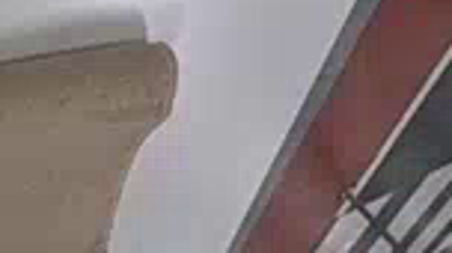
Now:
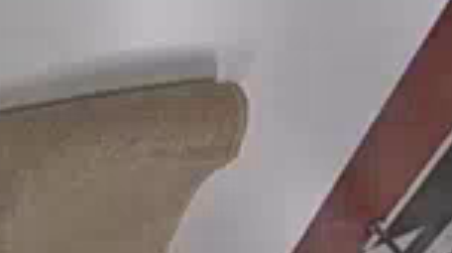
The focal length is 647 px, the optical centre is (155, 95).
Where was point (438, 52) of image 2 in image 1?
[399, 18]
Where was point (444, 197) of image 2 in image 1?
[412, 162]
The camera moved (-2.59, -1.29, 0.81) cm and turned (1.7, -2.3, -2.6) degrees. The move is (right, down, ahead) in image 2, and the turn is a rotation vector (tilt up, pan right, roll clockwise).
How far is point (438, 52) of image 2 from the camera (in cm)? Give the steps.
Match in image 1: (399, 18)
Lens distortion: small
With the camera's turn undone = (399, 18) rotated by (-1.7, 2.3, 2.6) degrees = (431, 48)
Parallax in x = 431 − 438 = -7 px, too small to triangulate
Estimated depth ≈ 252.1 cm
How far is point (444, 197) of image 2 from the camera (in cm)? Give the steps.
Match in image 1: (412, 162)
Lens distortion: small
With the camera's turn undone = (412, 162) rotated by (-1.7, 2.3, 2.6) degrees = (440, 195)
Parallax in x = 440 − 444 = -4 px, too small to triangulate
Estimated depth ≈ 395.4 cm
